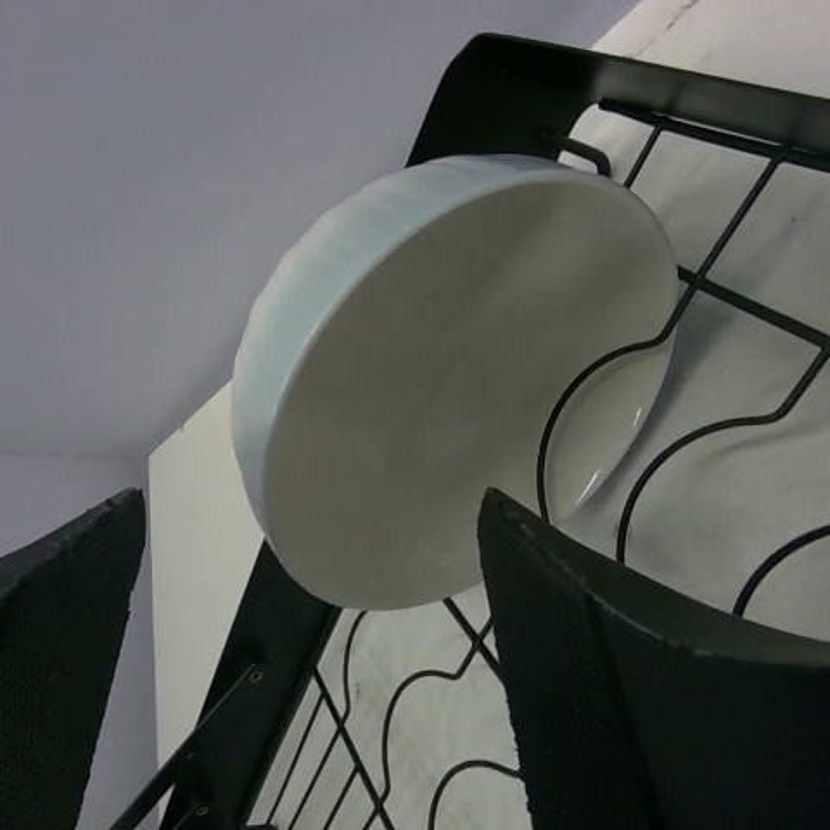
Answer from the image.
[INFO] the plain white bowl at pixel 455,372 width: 11.0 cm
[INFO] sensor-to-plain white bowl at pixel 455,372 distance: 16.5 cm
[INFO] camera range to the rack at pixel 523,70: 17.4 cm
